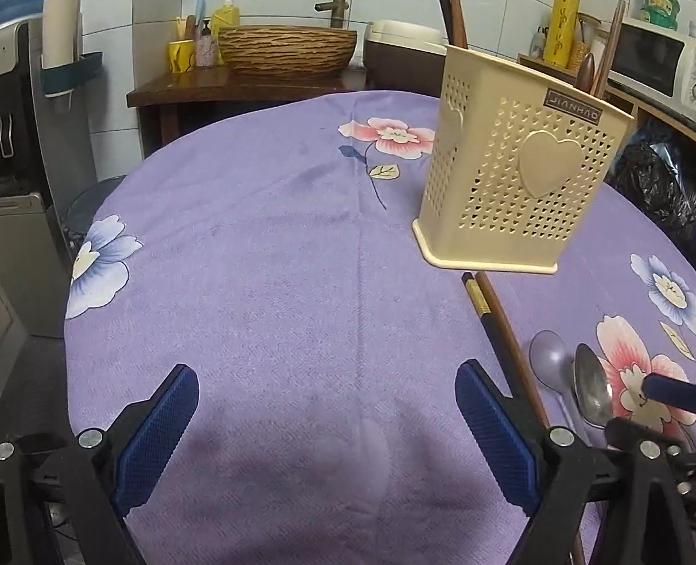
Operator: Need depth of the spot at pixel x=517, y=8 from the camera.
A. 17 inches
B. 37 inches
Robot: B.
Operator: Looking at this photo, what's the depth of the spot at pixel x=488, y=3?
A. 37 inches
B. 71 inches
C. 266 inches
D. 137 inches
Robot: A.
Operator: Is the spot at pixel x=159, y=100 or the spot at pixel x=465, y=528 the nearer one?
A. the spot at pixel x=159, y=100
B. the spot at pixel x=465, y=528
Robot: B.
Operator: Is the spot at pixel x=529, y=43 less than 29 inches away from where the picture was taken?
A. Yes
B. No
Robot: B.
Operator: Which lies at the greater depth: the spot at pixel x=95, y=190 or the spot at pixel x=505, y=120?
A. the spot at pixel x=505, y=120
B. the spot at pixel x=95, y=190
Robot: B.
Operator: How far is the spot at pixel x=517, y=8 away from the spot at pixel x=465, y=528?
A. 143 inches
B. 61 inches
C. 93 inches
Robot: B.
